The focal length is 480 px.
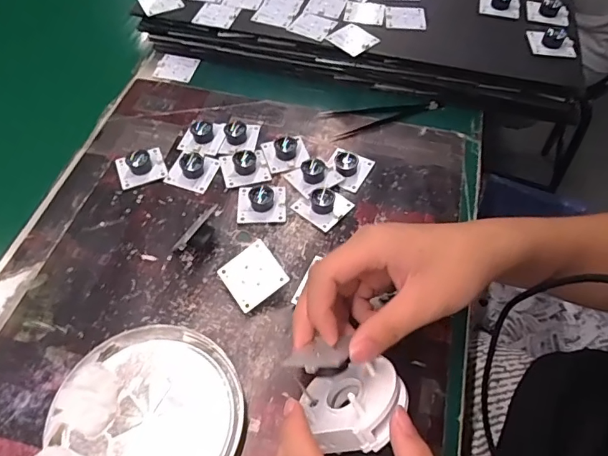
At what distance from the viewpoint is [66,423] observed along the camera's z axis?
324mm

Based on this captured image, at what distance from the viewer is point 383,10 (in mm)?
538

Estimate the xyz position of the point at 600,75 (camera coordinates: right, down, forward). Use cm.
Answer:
(60.6, -31.1, 97.0)

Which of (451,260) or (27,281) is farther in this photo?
(27,281)

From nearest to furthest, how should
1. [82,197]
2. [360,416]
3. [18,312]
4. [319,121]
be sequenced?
[360,416] → [18,312] → [82,197] → [319,121]

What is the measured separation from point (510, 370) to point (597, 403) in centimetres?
11.1

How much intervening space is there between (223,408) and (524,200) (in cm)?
89.7

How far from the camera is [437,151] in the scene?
481 millimetres

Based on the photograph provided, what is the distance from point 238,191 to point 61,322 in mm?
184

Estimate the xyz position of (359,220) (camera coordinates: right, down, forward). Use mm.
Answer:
(50, -7, 431)

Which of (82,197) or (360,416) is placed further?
(82,197)

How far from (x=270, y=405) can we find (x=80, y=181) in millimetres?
280

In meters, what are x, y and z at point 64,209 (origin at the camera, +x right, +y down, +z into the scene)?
(-0.219, -0.017, 0.434)

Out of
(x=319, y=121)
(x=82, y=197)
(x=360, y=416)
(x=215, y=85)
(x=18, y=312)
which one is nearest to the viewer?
(x=360, y=416)

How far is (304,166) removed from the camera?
17.45 inches

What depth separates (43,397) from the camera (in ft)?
1.112

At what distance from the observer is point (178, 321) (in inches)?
14.76

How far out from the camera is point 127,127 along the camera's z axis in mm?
495

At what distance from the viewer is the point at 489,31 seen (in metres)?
0.539

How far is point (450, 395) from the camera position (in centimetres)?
34.8

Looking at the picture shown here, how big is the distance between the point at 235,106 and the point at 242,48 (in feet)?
0.250

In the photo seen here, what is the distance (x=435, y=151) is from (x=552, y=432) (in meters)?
0.290

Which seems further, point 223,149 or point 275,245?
point 223,149
